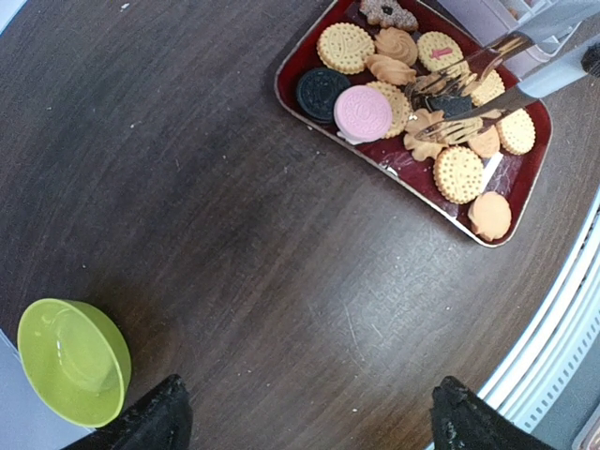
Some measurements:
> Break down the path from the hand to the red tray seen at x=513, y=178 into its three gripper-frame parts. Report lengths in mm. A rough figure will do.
190 mm right, 32 mm up and 190 mm forward in the gripper frame.
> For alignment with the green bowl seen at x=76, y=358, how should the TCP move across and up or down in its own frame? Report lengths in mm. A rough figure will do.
To center the green bowl seen at x=76, y=358 on the tool axis, the gripper moves 214 mm left and 107 mm down.
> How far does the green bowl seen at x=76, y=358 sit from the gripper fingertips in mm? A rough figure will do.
Looks like 255 mm.
